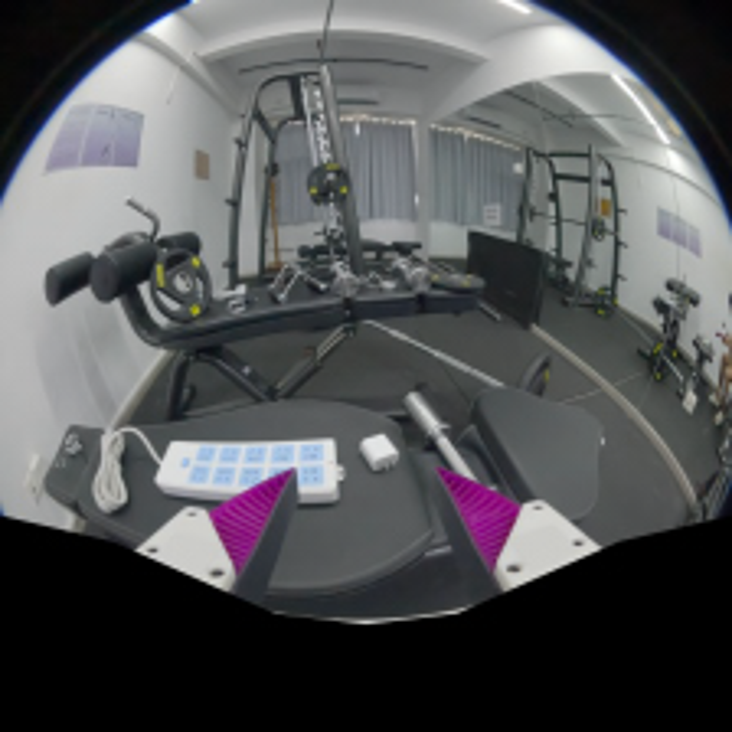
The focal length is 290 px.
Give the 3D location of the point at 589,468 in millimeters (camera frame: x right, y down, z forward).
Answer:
(413, 193, 375)

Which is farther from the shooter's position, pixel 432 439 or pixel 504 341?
pixel 504 341

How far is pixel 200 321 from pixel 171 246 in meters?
0.365

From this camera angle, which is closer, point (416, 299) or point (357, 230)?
point (416, 299)

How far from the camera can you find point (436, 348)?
6.337 feet

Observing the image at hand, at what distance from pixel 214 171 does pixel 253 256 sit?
5.061 ft

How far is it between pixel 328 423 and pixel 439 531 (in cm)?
26.4

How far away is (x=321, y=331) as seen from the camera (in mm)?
2133

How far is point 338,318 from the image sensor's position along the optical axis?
0.891 m

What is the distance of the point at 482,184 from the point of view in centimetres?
400.5

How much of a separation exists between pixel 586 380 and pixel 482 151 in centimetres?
443.0

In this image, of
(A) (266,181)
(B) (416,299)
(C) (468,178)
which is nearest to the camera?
(B) (416,299)

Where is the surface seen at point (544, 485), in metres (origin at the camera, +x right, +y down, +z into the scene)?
(0.287, 0.195, 0.364)

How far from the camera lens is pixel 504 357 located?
5.918ft

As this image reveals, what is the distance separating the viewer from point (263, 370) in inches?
65.90

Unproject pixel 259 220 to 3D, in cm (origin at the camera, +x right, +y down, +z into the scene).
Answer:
(-150.5, -203.9, 347.3)

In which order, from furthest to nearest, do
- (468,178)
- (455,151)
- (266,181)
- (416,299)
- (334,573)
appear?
(468,178)
(455,151)
(266,181)
(416,299)
(334,573)

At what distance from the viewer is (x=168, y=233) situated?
5.589 ft

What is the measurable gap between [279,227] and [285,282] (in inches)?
145.11

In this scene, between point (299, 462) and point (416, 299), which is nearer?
point (299, 462)

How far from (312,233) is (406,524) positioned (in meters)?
4.525

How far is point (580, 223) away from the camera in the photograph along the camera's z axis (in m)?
2.737

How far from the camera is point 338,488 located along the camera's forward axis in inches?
14.56
